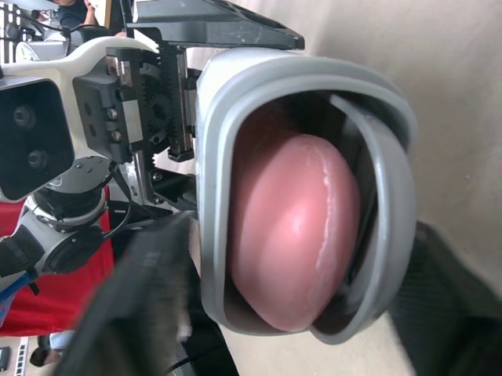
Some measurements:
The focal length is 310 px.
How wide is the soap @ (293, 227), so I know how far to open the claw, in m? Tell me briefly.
0.026m, roughly.
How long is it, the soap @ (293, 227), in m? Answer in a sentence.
I'd guess 0.044m.
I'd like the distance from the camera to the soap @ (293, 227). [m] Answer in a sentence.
That's 0.061m.
